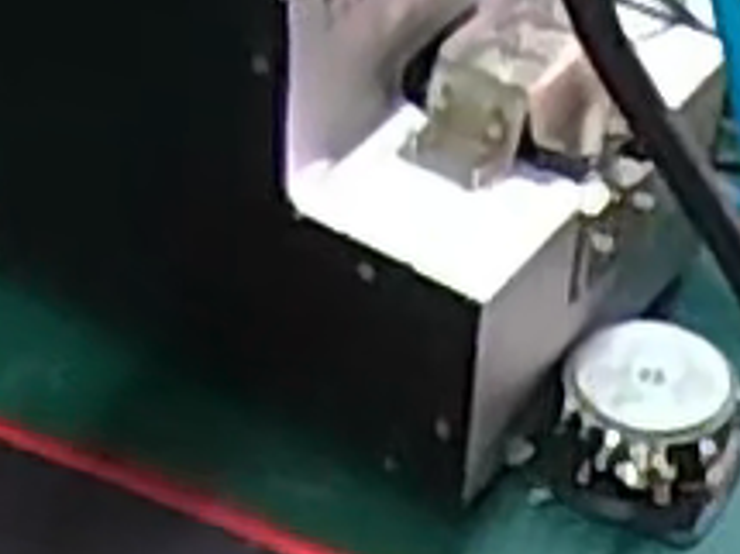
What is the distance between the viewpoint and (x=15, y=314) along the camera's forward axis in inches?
23.25

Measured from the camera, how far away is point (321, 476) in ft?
1.778

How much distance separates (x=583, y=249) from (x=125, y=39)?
123mm

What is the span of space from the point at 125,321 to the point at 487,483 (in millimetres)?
107

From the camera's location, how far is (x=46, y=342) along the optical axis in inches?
22.99

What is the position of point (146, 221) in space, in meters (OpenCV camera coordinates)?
(-0.057, -0.014, 0.536)

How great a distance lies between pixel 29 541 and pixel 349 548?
0.269 ft

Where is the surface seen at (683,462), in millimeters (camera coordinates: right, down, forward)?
(77, 46, 525)

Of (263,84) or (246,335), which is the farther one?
(246,335)

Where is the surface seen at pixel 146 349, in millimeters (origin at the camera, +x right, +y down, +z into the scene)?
(-60, 19, 564)

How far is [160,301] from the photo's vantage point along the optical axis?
549 millimetres

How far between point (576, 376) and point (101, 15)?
0.484 feet

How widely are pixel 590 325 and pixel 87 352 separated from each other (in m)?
0.137

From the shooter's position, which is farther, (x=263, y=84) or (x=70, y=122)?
(x=70, y=122)

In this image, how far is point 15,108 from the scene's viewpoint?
0.540 m

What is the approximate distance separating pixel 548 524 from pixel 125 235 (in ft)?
0.429

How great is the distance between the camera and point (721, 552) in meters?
0.529

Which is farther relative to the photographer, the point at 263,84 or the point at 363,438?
the point at 363,438

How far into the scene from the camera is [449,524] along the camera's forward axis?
0.533m

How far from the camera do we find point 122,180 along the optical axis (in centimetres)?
53.2

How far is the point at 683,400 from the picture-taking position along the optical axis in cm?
52.7
